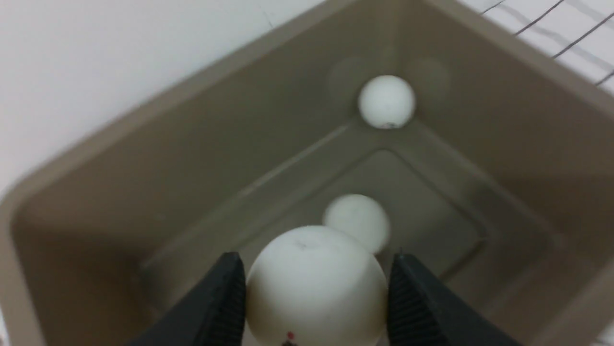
To grasp the white table tennis ball @ [386, 99], the gripper must open about 0.04m.
